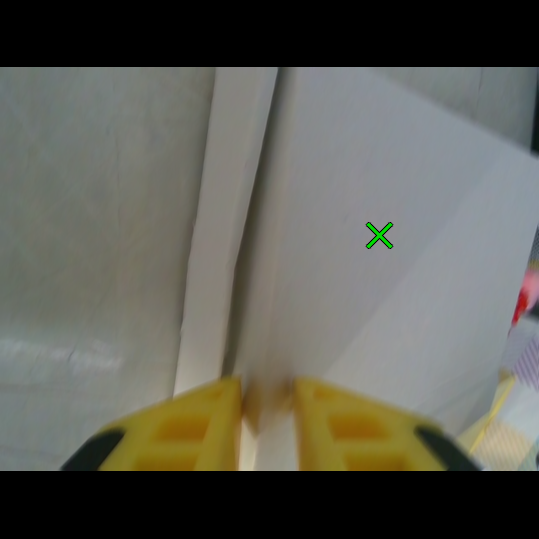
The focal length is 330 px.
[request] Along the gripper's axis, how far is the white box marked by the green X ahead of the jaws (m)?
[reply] About 0.04 m
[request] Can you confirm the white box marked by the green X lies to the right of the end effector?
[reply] Yes
